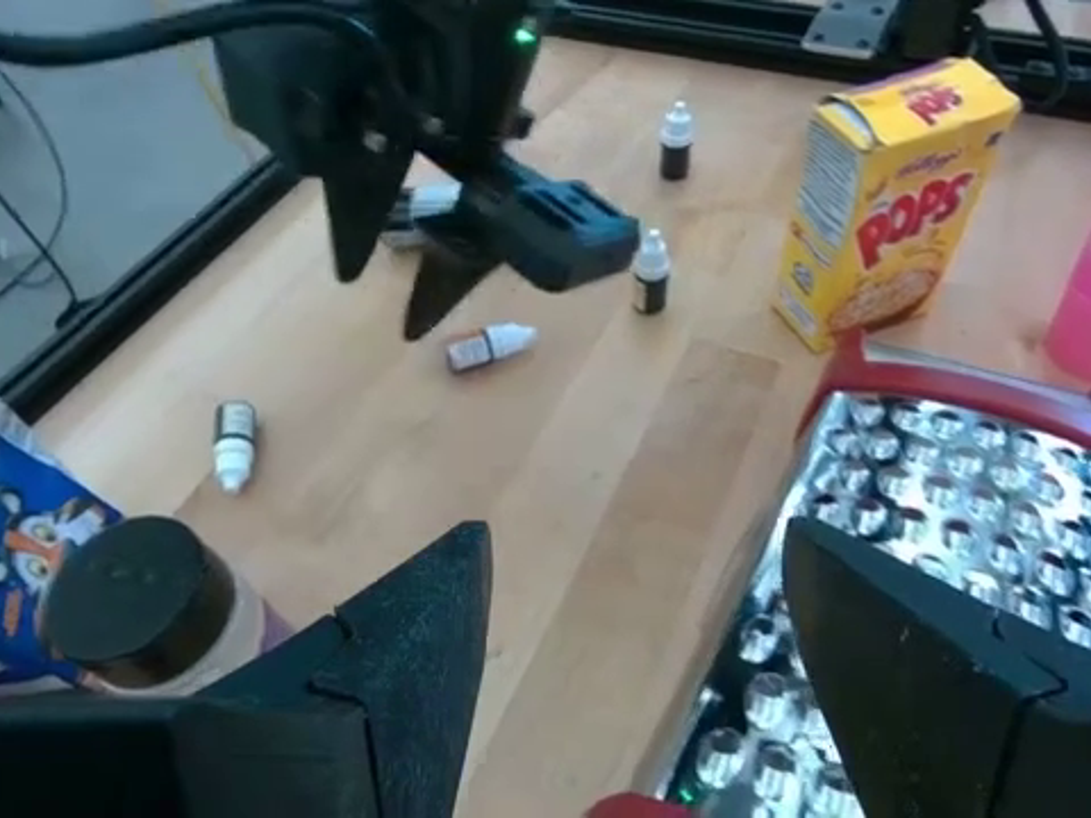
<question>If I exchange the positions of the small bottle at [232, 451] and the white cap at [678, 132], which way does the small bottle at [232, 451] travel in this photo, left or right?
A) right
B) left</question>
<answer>A)</answer>
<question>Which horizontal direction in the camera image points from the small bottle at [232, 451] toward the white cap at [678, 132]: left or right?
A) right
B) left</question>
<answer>A)</answer>
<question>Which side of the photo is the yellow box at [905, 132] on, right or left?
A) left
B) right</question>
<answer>B)</answer>
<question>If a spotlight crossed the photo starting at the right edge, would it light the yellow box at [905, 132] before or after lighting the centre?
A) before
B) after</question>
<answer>A)</answer>
